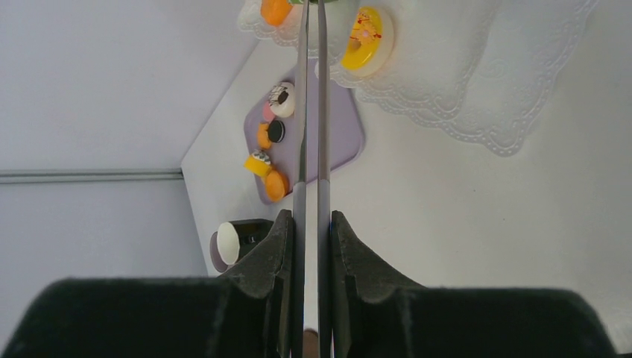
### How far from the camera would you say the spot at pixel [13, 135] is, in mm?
714

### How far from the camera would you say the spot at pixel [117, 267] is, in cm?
87

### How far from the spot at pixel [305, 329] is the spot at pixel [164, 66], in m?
0.63

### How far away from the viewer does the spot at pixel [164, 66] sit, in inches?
27

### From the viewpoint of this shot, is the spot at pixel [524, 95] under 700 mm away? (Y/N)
Y

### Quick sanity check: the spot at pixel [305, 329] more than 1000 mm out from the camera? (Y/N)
N

